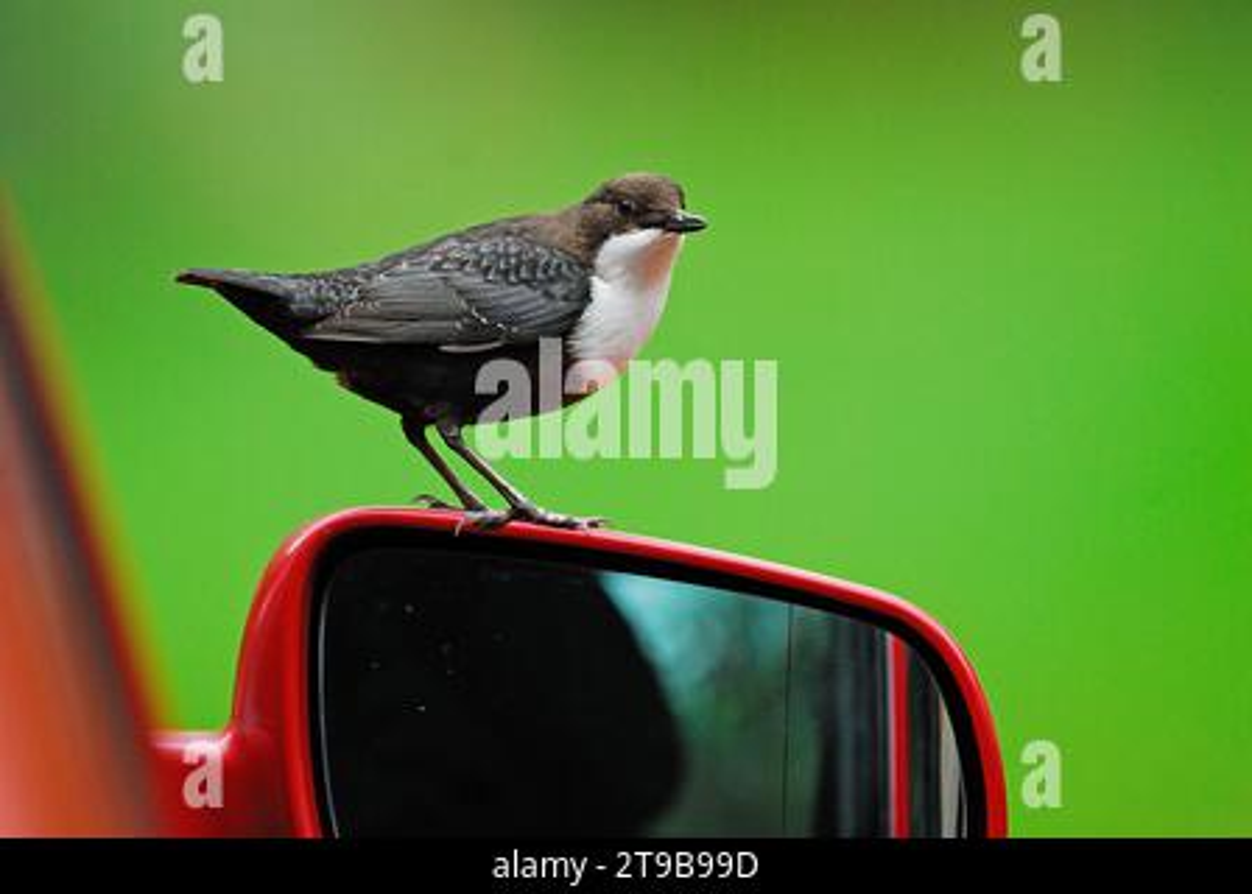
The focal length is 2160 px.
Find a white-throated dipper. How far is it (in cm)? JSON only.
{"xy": [482, 314], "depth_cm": 73.3}
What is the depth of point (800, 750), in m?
0.609
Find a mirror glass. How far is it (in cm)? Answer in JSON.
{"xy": [610, 708], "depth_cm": 59.8}
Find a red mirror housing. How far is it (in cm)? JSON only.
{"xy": [280, 677], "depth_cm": 55.0}
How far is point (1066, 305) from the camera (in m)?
0.803
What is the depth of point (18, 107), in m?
0.785
